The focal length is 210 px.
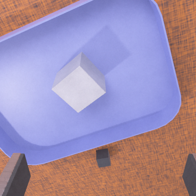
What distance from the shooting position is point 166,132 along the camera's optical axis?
389mm

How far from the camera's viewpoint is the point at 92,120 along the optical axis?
367 millimetres

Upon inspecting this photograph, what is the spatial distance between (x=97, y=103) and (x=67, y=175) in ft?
0.640

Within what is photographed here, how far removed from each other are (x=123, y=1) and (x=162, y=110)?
18.4cm

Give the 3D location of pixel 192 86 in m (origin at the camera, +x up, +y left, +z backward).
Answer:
(0.019, -0.151, -0.337)

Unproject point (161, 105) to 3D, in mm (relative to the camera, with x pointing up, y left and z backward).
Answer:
(-13, -105, -353)

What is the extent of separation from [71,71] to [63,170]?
256 millimetres

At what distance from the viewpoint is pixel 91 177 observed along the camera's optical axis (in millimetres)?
454

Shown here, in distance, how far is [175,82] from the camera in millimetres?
301

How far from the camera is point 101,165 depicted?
39.9 centimetres

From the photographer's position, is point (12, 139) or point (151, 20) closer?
point (151, 20)

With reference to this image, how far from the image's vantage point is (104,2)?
26.6 cm

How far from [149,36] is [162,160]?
0.850 feet

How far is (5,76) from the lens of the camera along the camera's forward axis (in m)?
0.320

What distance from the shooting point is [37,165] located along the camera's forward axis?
431mm
